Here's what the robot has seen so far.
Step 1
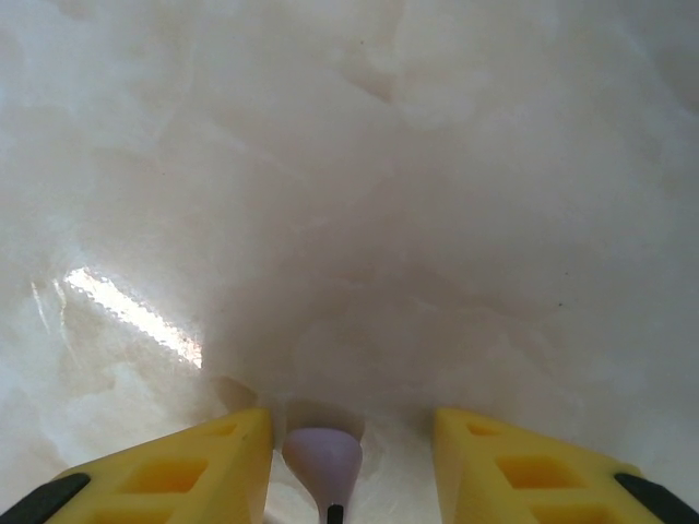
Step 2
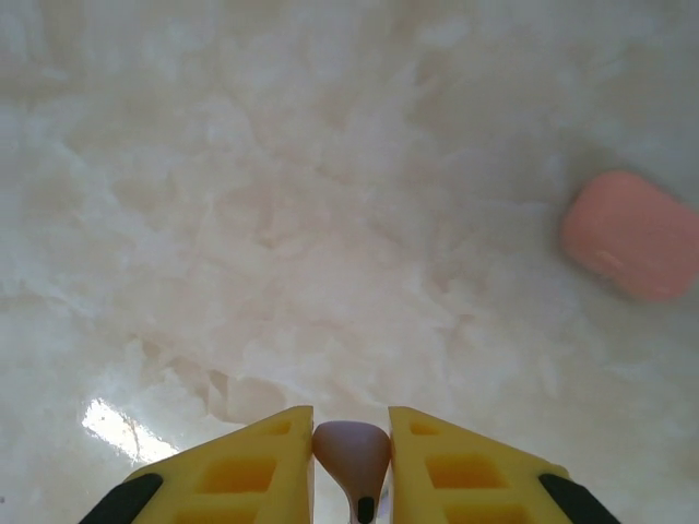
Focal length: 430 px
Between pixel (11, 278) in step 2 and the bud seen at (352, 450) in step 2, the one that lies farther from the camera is pixel (11, 278) in step 2.
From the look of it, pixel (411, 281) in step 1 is eighty-six millimetres from the camera.
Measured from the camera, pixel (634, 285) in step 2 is one hundred eighty-eight millimetres away.
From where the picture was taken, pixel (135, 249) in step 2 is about two hundred eleven millimetres away.
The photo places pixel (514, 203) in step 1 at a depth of eighty-two millimetres.
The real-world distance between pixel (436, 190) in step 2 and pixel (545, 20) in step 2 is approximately one hundred two millimetres.
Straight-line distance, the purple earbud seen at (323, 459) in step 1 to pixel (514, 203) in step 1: sixty-three millimetres.
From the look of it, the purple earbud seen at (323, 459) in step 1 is eighty-six millimetres from the camera.
